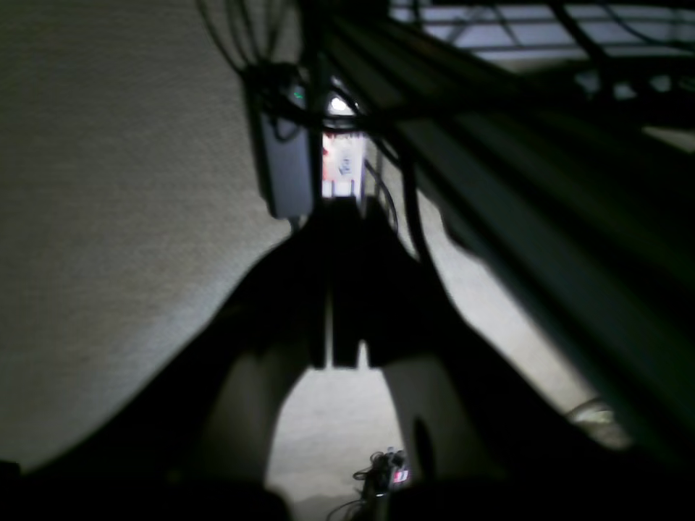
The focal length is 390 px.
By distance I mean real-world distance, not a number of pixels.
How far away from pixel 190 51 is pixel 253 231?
28.5cm

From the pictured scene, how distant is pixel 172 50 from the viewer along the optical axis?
0.508m

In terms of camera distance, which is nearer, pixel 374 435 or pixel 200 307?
pixel 200 307

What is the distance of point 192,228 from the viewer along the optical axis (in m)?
0.663

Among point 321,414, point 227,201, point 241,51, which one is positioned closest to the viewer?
point 241,51

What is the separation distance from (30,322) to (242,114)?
558 millimetres

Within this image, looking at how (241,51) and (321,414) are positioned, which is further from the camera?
(321,414)

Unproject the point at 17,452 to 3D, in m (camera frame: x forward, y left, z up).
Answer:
(0.925, 0.791, -0.461)

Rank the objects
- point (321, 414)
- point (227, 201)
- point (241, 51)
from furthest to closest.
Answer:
1. point (321, 414)
2. point (227, 201)
3. point (241, 51)

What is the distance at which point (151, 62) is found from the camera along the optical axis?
0.512 meters

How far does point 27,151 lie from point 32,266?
0.208m

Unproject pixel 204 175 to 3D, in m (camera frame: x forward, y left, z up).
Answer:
(0.612, 0.222, 0.132)

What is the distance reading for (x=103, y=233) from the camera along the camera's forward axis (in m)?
0.640

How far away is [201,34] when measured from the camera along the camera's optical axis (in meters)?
0.503

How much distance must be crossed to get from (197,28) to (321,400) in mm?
864

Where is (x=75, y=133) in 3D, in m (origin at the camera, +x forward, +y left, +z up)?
(0.547, 0.378, 0.177)

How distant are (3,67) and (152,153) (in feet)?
0.627

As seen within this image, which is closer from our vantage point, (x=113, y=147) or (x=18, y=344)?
(x=113, y=147)

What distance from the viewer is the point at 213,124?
57.0 centimetres

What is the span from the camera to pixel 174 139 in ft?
1.879

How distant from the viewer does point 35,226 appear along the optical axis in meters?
0.612

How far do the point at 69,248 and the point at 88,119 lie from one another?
22.8cm

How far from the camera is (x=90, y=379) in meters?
0.828
